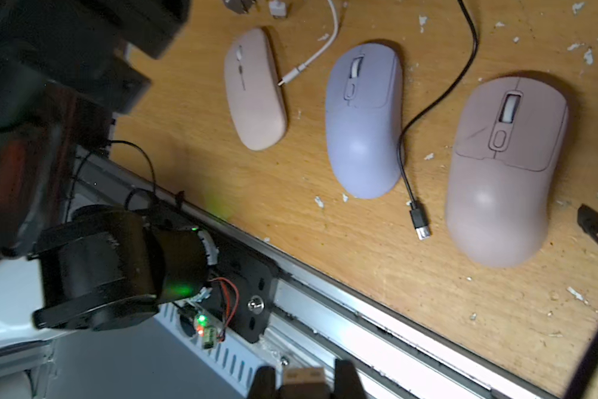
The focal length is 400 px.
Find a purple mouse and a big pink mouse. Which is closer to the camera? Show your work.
Purple mouse: pixel (363, 117), depth ≈ 28.7 cm
Big pink mouse: pixel (506, 174), depth ≈ 22.8 cm
Comparison: 22.8 < 28.7
Closer: big pink mouse
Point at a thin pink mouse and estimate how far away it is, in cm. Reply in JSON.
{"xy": [254, 89], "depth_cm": 36.7}
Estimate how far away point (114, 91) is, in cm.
12.0
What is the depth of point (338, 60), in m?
0.321
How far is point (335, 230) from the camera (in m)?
0.333
